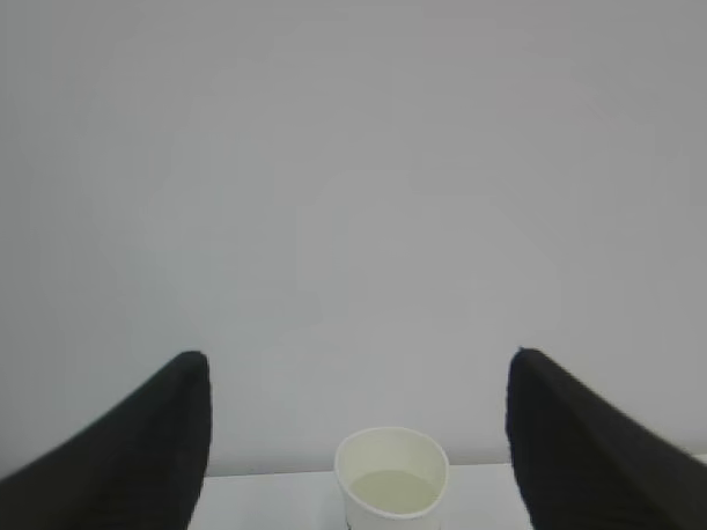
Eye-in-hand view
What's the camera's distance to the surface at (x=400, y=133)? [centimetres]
45.3
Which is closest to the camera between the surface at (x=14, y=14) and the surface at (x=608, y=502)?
surface at (x=608, y=502)
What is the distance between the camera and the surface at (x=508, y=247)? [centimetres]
49.8
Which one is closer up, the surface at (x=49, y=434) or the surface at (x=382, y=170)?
surface at (x=382, y=170)
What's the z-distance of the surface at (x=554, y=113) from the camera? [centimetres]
45.2
